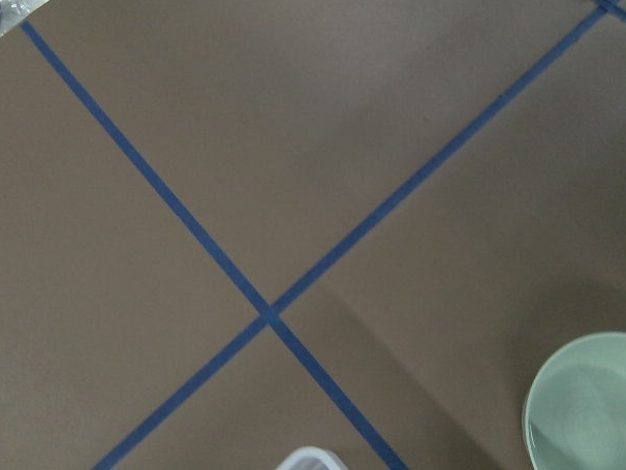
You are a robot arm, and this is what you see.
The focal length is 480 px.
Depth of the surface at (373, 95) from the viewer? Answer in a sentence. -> The surface at (373, 95) lies at roughly 16.7 in from the camera.
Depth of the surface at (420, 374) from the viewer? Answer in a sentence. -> The surface at (420, 374) lies at roughly 13.7 in from the camera.
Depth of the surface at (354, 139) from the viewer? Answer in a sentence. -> The surface at (354, 139) lies at roughly 16.3 in from the camera.
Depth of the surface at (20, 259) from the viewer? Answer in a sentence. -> The surface at (20, 259) lies at roughly 16.1 in from the camera.
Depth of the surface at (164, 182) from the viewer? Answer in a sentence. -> The surface at (164, 182) lies at roughly 16.5 in from the camera.
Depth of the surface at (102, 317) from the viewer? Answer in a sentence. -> The surface at (102, 317) lies at roughly 15.2 in from the camera.
